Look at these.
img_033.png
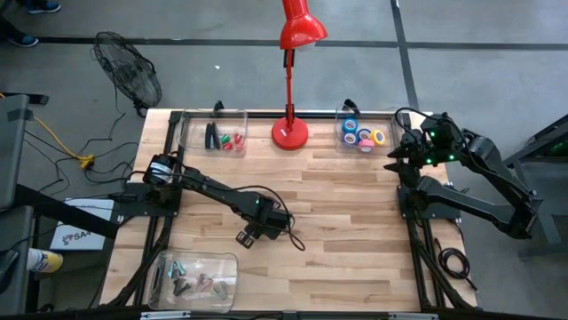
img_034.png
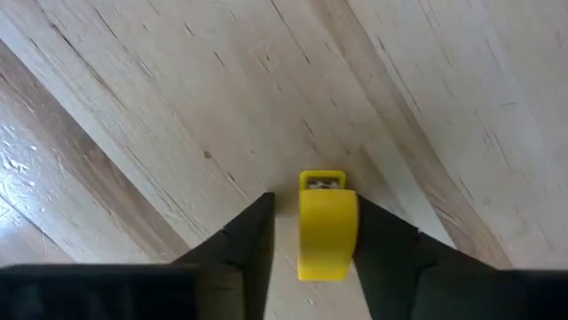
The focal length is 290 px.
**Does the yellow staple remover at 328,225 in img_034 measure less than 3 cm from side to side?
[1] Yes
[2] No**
1

